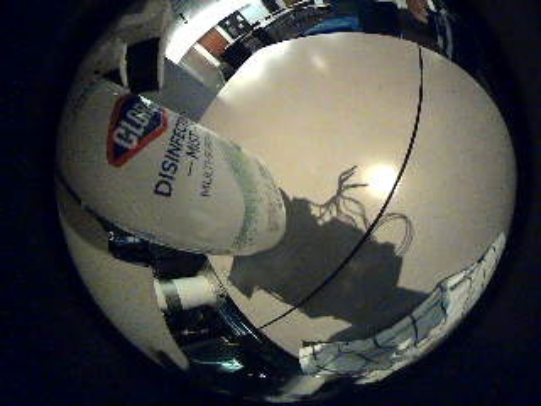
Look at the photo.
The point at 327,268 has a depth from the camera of 0.136 m.
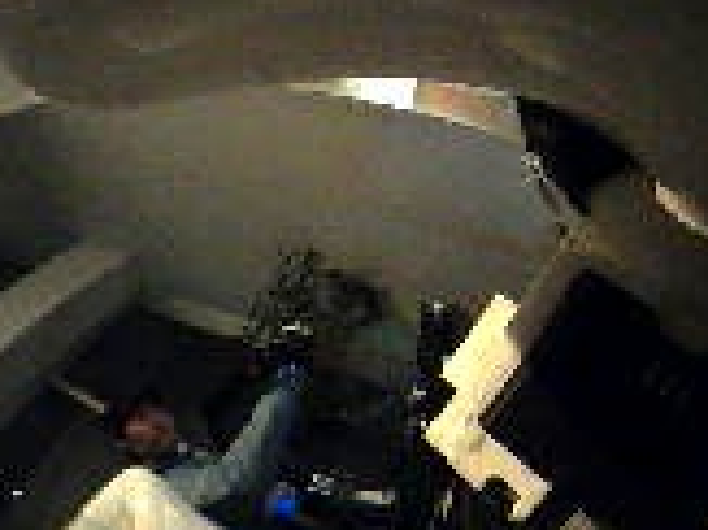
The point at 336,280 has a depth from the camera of 2.187 m.
